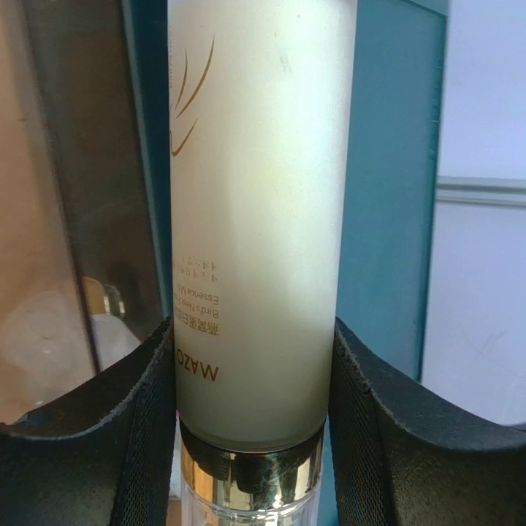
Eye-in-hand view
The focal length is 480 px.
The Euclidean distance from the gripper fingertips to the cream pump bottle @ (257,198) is 6.0 centimetres.
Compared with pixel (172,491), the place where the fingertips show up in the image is higher.
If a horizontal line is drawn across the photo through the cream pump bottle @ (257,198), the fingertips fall below it.
